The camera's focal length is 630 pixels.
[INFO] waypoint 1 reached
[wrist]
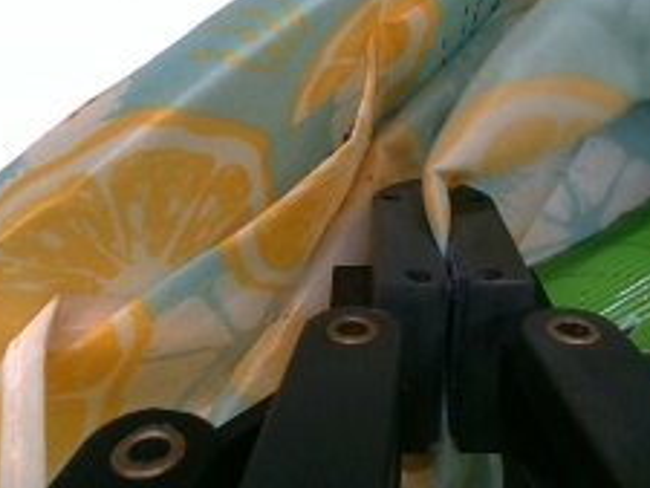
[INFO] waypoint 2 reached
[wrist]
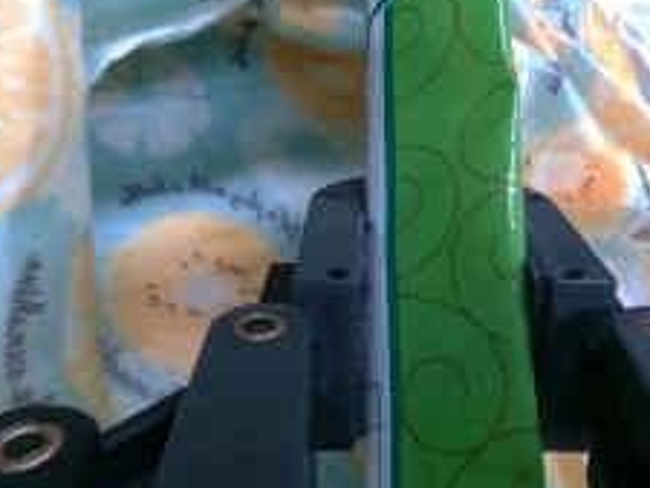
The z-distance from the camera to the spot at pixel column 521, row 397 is 7.7 centimetres.
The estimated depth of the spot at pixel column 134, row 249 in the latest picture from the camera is 15.5 centimetres.
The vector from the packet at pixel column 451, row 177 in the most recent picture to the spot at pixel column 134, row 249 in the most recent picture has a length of 9.4 centimetres.
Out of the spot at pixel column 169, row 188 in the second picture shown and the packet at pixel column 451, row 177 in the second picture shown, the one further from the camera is the spot at pixel column 169, row 188 in the second picture shown.
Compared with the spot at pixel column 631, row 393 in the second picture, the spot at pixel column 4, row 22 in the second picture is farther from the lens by 5.4 centimetres.
